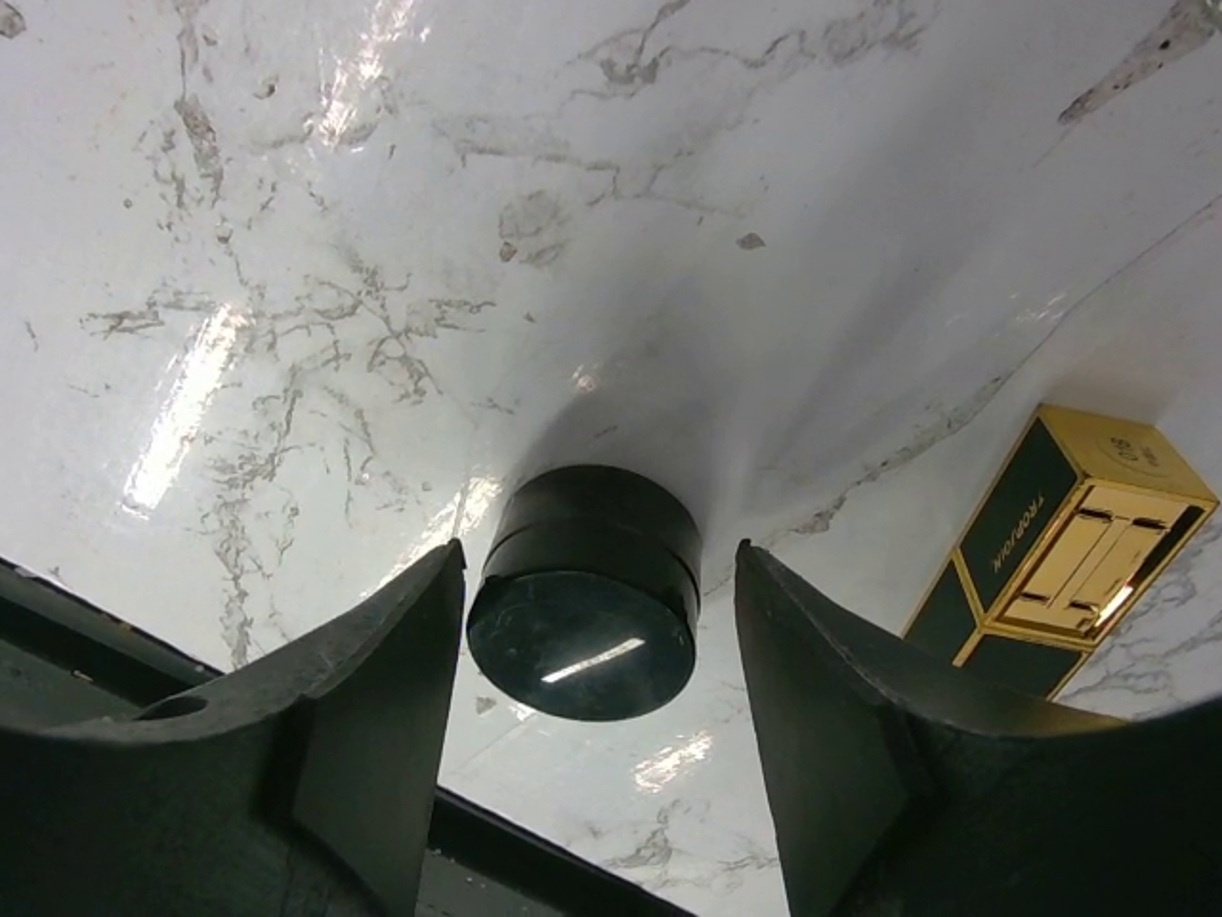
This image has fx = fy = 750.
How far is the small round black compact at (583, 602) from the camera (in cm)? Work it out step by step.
Actual size ≈ 5.2 cm
Opposite edges: (574, 718), (595, 465)
Size in pixels = sqrt((595 - 574)^2 + (718 - 465)^2) = 254 px
Distance from the camera = focal length * actual size / size in pixels = 750 * 5.2 / 254 = 15.4 cm
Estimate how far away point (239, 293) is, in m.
0.14
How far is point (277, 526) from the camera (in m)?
0.18
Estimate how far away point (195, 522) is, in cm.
18.2
